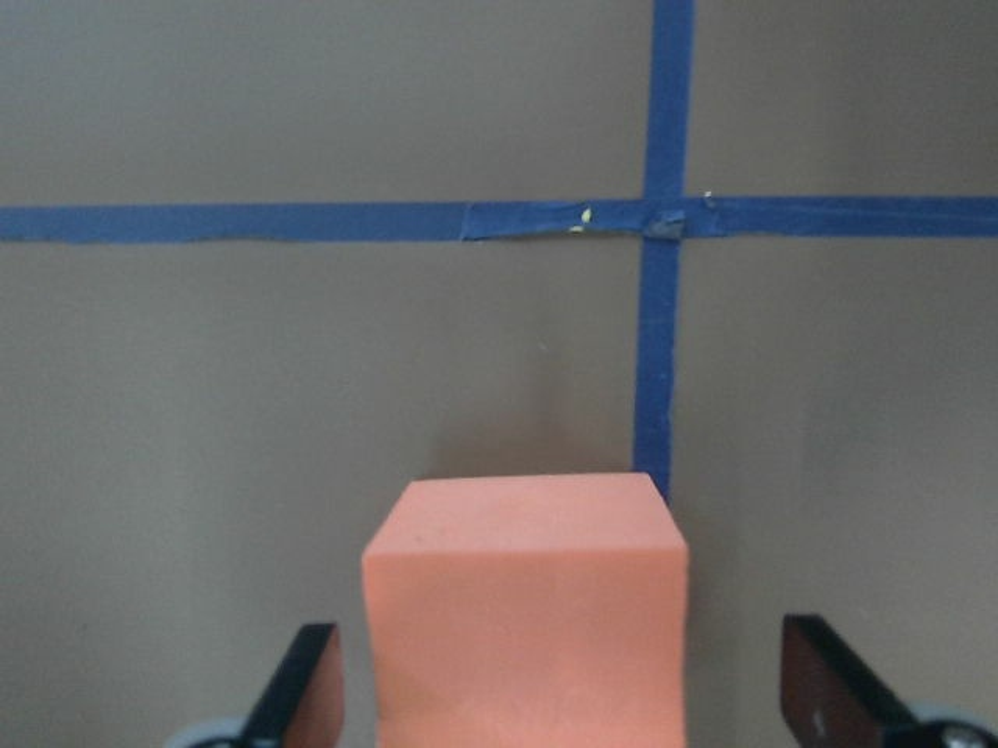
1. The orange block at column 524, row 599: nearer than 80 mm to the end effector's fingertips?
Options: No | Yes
Yes
